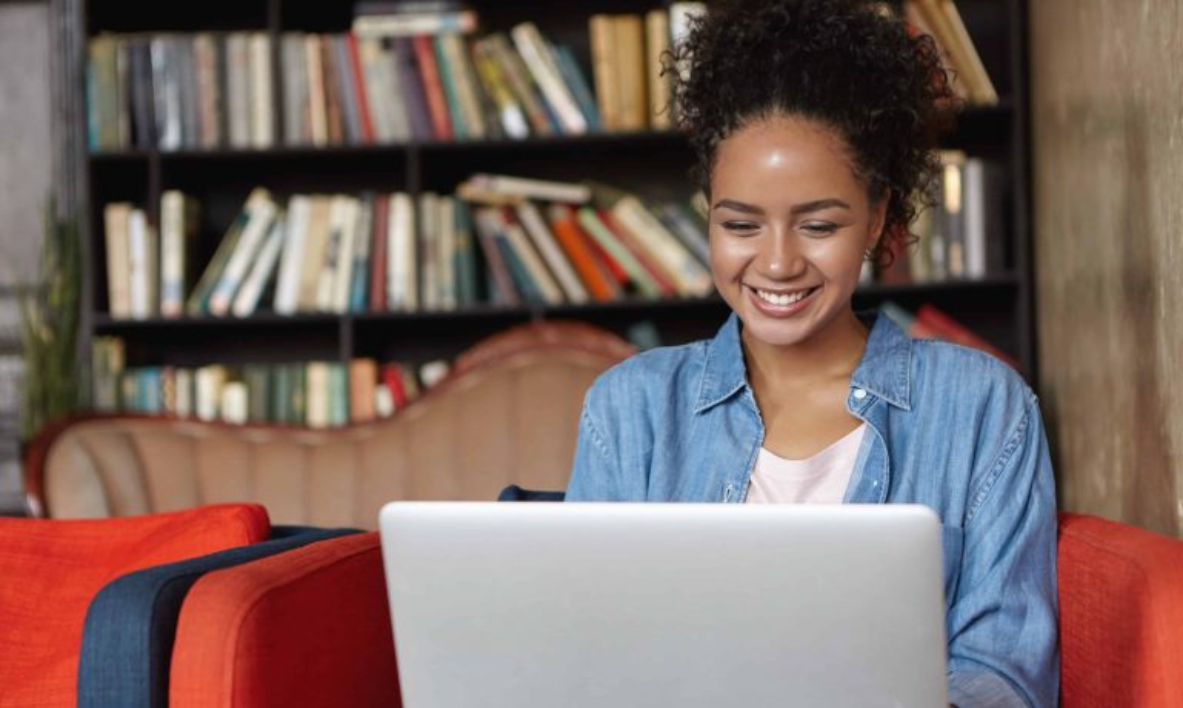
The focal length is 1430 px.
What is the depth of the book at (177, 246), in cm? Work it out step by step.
Edge pixels: (177, 189), (172, 317)
Physical size ≈ 29.4 cm
Apparent size = sqrt((177 - 172)^2 + (317 - 189)^2) = 128 px
Distance from the camera = focal length * physical size / apparent size = 1430 * 29.4 / 128 = 328.5 cm
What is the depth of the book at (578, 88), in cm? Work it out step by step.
Edge pixels: (552, 44), (598, 130)
Physical size ≈ 21.9 cm
Apparent size = sqrt((598 - 552)^2 + (130 - 44)^2) = 98 px
Distance from the camera = focal length * physical size / apparent size = 1430 * 21.9 / 98 = 319.6 cm
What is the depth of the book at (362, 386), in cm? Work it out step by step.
Edge pixels: (362, 358), (363, 422)
Physical size ≈ 14.6 cm
Apparent size = sqrt((363 - 362)^2 + (422 - 358)^2) = 64 px
Distance from the camera = focal length * physical size / apparent size = 1430 * 14.6 / 64 = 326.2 cm
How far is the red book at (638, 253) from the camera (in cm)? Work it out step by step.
Edge pixels: (603, 208), (676, 296)
Physical size ≈ 25.7 cm
Apparent size = sqrt((676 - 603)^2 + (296 - 208)^2) = 114 px
Distance from the camera = focal length * physical size / apparent size = 1430 * 25.7 / 114 = 322.4 cm
